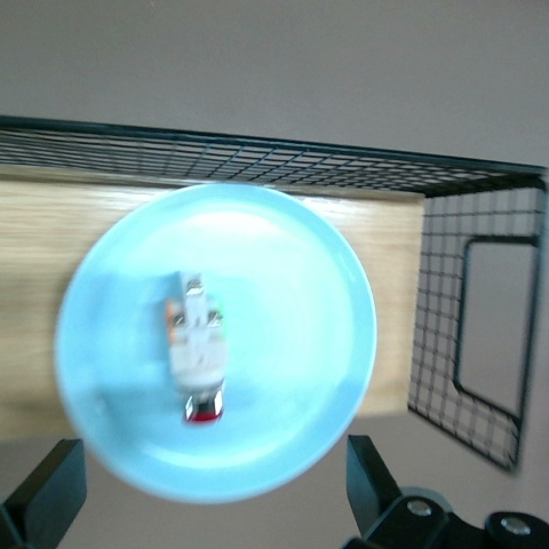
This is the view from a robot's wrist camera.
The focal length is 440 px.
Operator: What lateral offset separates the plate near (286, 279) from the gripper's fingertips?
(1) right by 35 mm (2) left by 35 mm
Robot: (1)
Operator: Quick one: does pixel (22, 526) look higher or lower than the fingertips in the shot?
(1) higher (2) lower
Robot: (2)
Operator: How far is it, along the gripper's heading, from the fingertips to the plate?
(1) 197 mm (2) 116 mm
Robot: (2)
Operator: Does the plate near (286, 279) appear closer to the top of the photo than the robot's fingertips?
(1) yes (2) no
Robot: (1)
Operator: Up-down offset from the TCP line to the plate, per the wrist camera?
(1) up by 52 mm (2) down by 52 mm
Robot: (1)
